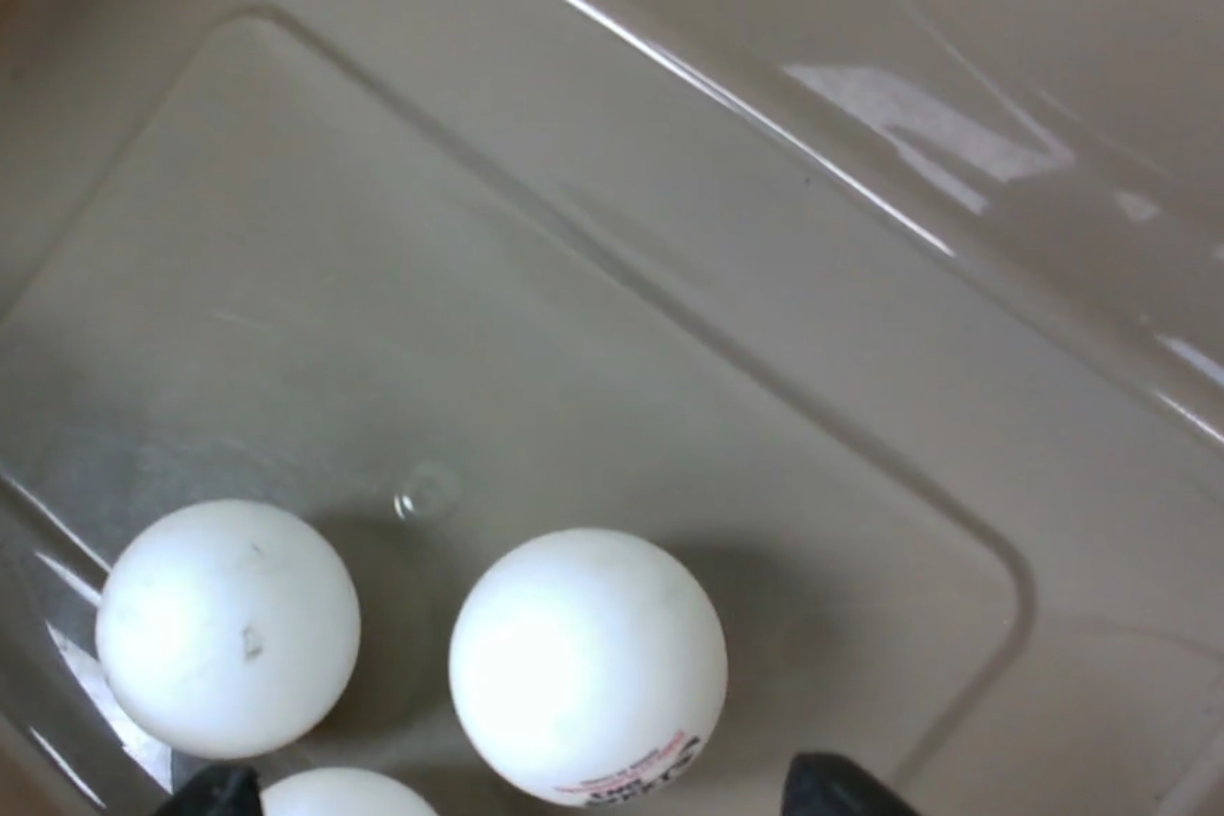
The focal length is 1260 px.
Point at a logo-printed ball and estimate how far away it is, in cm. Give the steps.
Pixel: (585, 666)
Edges: (568, 529), (607, 803)
Size in pixels = sqrt((607 - 568)**2 + (803 - 529)**2) = 277 px
Real size ~ 3.8 cm
Distance = focal length * real size / size in pixels = 1260 * 3.8 / 277 = 17.3 cm
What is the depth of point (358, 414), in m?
0.220
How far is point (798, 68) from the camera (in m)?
0.202
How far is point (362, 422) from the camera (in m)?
0.219
